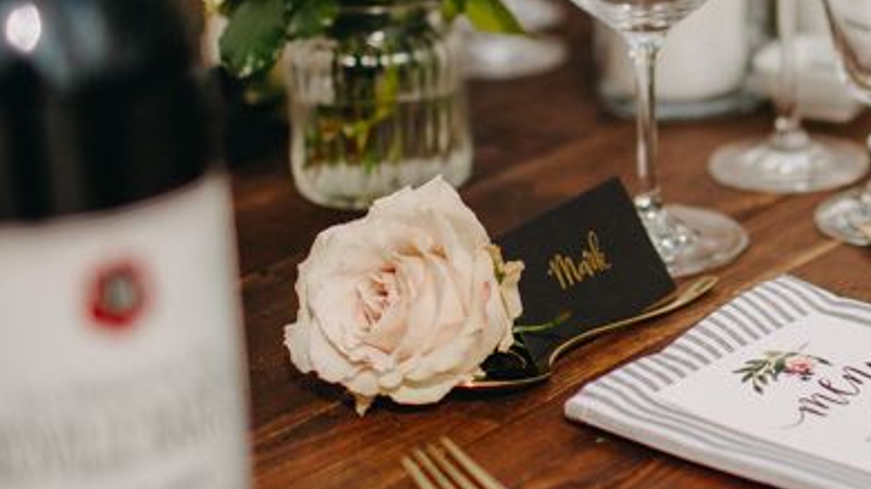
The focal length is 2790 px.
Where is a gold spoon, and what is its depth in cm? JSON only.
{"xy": [595, 333], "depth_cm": 95.0}
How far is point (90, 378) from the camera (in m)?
0.67
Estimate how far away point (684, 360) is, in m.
0.92
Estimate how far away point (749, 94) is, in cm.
122.9
